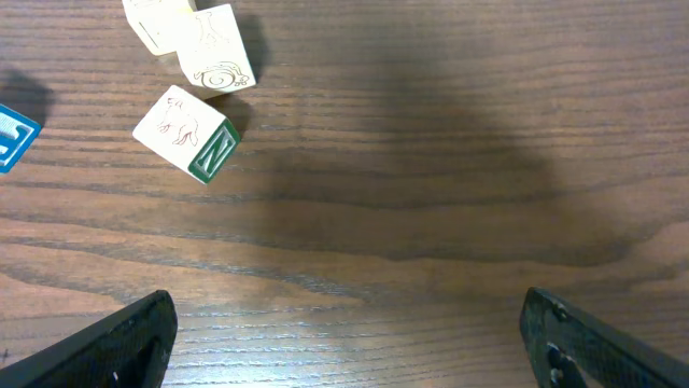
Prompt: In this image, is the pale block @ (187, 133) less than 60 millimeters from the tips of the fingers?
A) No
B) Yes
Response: A

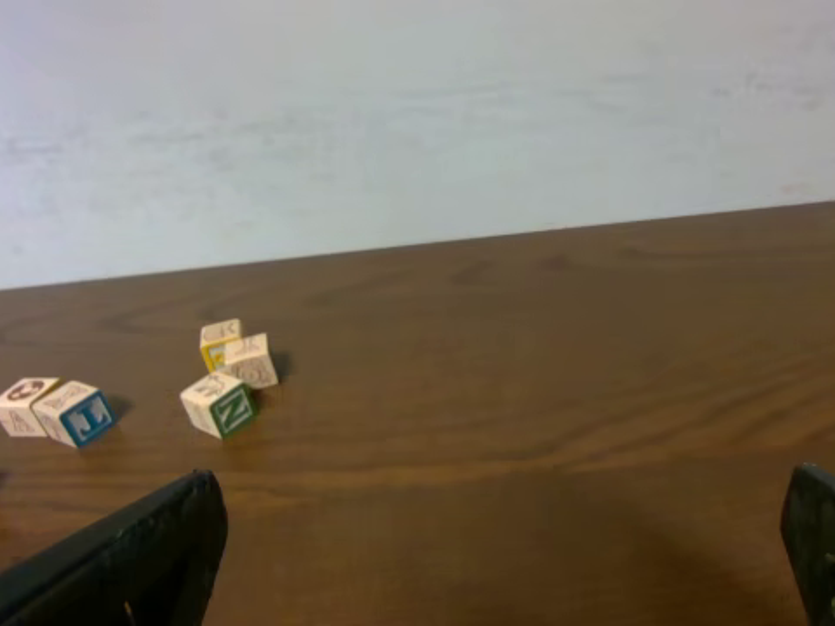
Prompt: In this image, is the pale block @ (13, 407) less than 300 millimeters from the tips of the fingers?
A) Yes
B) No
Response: B

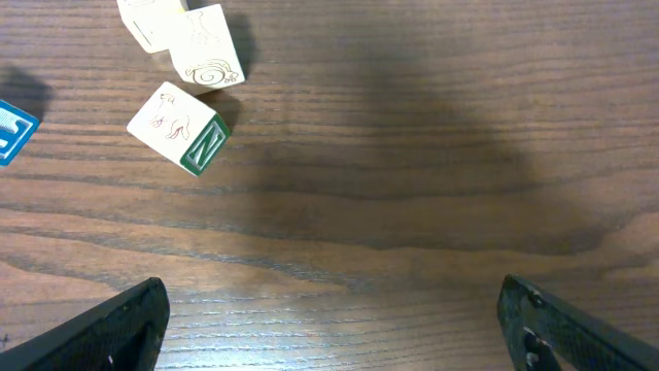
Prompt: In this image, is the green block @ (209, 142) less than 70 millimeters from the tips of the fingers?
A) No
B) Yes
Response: A

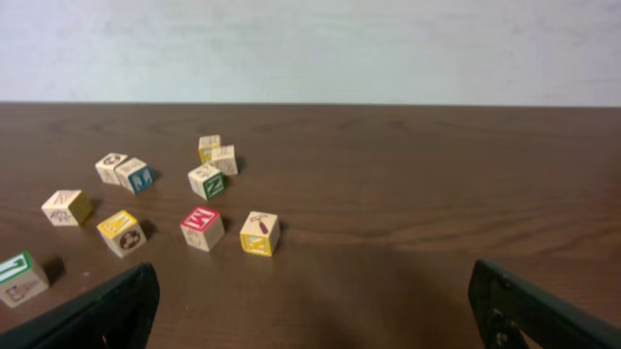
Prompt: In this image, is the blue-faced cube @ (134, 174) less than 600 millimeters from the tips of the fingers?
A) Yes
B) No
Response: A

